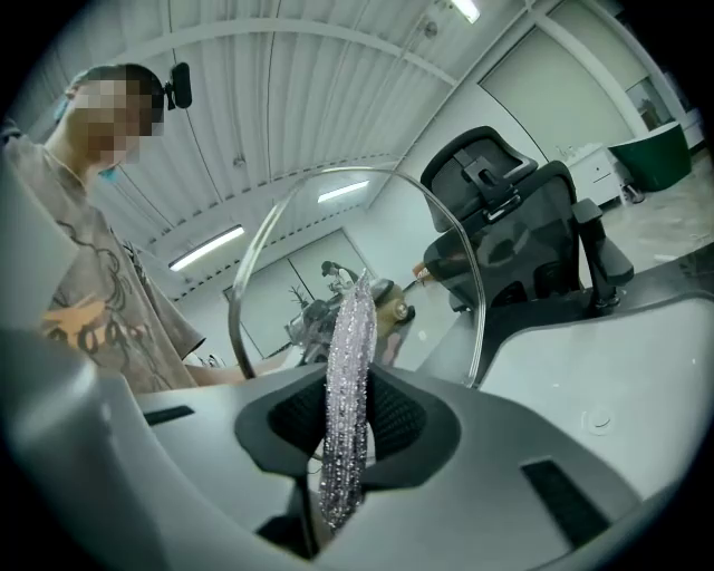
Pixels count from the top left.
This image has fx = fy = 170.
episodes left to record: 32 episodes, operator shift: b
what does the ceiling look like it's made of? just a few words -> ridged metal panels
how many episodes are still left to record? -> 32 episodes
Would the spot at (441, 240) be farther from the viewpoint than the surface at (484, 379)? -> yes
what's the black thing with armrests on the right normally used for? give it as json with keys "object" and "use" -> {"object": "office chair", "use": "sitting at a desk"}
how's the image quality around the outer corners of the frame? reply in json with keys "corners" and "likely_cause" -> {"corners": "dark", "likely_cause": "wide fisheye lens"}
